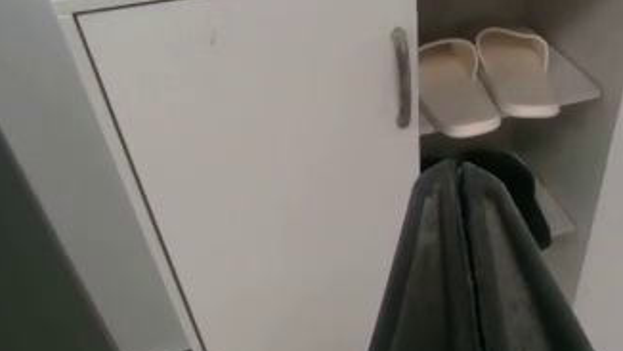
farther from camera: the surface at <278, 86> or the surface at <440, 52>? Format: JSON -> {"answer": "surface at <440, 52>"}
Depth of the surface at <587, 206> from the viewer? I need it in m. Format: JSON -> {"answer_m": 0.747}
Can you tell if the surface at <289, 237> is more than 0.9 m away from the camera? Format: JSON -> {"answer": false}
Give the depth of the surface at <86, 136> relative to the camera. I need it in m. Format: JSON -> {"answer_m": 0.826}
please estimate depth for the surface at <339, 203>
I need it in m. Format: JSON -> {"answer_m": 0.606}
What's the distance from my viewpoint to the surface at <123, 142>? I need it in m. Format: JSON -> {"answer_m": 0.516}
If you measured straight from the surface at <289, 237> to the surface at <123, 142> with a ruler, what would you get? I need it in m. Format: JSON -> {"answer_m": 0.179}
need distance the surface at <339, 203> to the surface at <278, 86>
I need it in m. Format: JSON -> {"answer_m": 0.141}
